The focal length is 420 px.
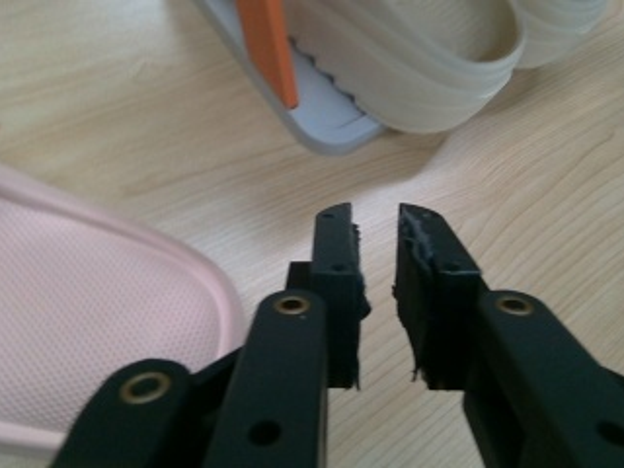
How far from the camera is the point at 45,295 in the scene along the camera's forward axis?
15.2cm

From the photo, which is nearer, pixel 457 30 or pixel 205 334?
pixel 205 334

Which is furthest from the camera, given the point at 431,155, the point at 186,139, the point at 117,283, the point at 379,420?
the point at 431,155

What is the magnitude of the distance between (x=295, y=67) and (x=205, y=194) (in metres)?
0.090

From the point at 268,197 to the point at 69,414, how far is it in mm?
121

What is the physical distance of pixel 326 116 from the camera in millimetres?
229

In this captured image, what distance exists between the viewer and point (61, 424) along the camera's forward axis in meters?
0.140

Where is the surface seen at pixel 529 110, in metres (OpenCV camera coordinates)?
(0.148, -0.085, 0.280)

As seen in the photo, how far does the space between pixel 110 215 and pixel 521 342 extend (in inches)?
6.13

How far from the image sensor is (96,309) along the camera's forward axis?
15.4cm

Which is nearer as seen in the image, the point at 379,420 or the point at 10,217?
the point at 10,217

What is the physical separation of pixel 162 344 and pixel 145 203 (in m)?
0.075

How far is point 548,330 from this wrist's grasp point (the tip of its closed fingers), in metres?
0.053

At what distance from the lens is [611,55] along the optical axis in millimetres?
321

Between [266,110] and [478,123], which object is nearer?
[266,110]

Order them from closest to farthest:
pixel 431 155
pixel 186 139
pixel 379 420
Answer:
pixel 379 420 → pixel 186 139 → pixel 431 155

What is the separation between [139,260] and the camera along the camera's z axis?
0.539 feet

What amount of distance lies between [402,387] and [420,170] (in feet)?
0.392

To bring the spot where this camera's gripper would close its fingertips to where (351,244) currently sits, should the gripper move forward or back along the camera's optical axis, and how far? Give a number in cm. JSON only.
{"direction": "back", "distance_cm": 1.8}

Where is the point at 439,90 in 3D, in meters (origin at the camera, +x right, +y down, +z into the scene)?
(0.061, -0.069, 0.199)

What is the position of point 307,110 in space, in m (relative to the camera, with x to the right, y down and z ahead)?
(-0.002, -0.066, 0.227)

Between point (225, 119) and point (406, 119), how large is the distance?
95 mm

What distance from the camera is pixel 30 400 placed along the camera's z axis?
0.140m

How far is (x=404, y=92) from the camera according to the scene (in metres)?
0.206

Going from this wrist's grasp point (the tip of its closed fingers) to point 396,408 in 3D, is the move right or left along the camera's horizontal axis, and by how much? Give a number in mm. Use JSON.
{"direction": "right", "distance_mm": 24}

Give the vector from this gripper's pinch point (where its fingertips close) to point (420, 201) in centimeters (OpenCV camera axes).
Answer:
(4.5, -2.0, 12.5)

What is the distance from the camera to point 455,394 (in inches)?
7.97
